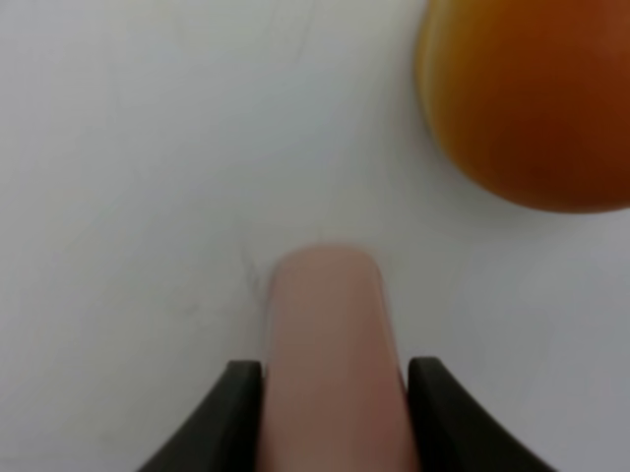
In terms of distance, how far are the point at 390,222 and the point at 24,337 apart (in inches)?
3.86

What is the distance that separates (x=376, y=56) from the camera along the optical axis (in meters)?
0.131

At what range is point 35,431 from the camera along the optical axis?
0.170 meters

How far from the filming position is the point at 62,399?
16.5cm

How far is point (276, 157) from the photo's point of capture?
0.139 m

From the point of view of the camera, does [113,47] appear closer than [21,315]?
Yes

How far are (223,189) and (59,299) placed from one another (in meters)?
0.051

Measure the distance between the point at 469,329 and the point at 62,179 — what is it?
0.366 ft

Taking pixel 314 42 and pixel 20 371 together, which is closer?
pixel 314 42

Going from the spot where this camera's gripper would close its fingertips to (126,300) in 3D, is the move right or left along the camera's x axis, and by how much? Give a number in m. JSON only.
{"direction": "left", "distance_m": 0.053}

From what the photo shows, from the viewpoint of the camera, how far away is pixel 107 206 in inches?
5.58

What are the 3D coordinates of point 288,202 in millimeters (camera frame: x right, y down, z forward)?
(-6, -10, 144)

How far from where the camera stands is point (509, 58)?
3.87 inches

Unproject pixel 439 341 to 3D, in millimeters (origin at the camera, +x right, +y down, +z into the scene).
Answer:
(35, 28, 167)

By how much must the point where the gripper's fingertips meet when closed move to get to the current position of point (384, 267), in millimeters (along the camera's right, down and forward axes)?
(14, -24, 35)

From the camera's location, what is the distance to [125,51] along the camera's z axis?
12.5 centimetres

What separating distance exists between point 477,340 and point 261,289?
0.207 ft

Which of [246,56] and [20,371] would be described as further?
[20,371]

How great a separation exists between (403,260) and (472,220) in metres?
0.020

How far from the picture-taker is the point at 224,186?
141 millimetres

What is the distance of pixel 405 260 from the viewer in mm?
154

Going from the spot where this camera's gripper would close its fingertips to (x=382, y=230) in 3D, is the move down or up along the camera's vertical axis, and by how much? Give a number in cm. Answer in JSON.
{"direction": "up", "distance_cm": 3.3}

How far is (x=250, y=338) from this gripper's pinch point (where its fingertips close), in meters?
0.050

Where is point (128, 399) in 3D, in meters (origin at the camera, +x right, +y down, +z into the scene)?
(-0.032, 0.028, 0.105)

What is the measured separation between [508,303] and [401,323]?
1.17 inches
